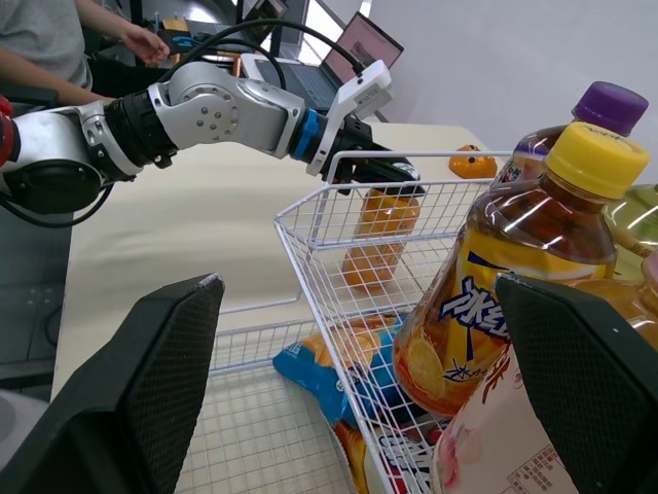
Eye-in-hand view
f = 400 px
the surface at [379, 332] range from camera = 328 mm
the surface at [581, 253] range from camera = 148 mm
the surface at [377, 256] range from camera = 426 mm
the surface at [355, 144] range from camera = 365 mm
